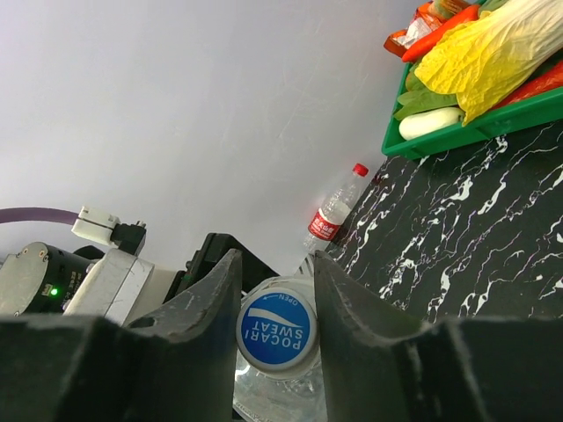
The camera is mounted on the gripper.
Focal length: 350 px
**Range to the spot at [398, 177]? I need it in millimeters.**
668 mm

**Range to the spot at [117, 53]? I need it in millimeters.**
619 mm

**Range to the spot at [179, 302]? I need it in millimeters.**
90 mm

